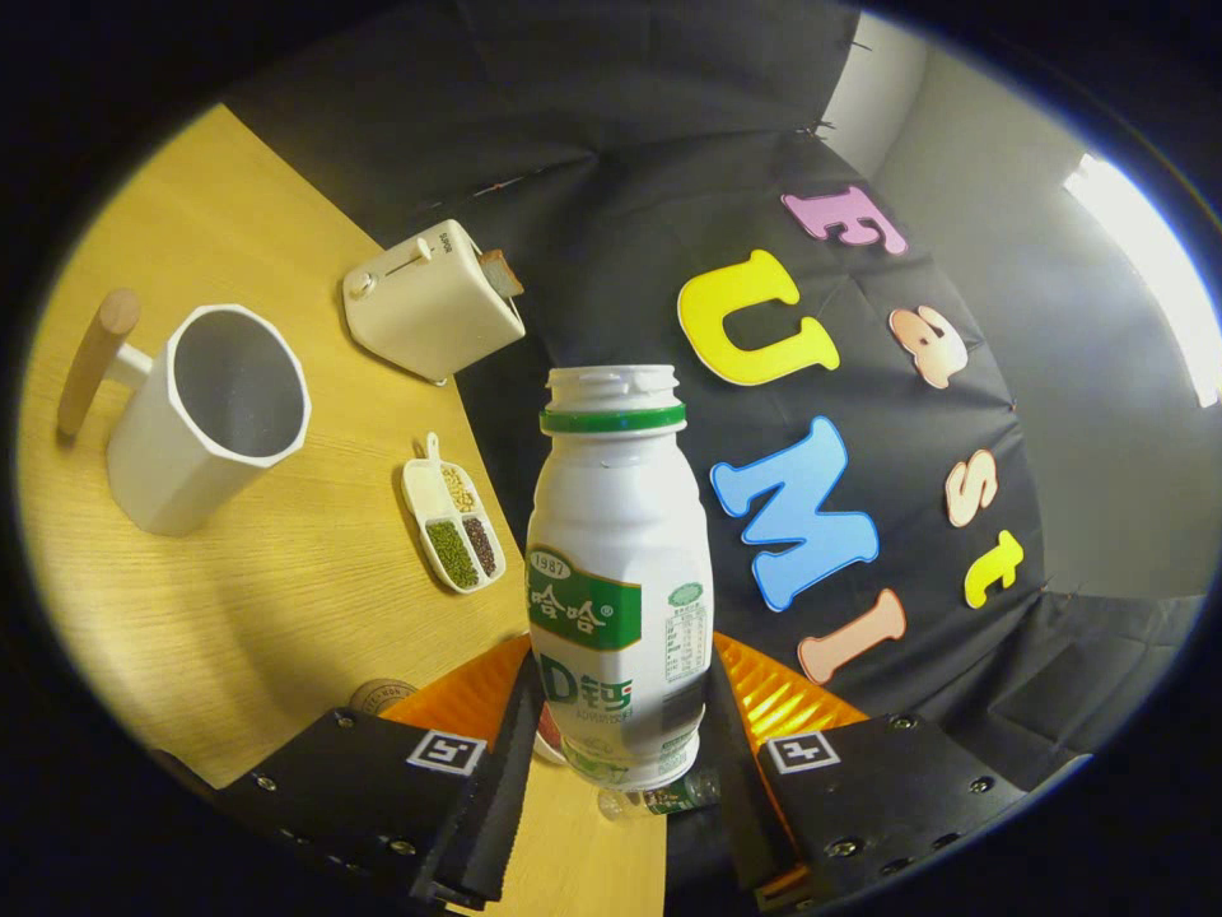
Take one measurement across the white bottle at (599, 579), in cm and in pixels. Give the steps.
Physical size: about 5.2 cm
Endpoints: (527, 583), (712, 574)
Size in the image = sqrt((712 - 527)^2 + (583 - 574)^2) = 185 px
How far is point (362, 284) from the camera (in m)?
0.478
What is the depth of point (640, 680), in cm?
10.7
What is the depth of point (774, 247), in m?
0.900
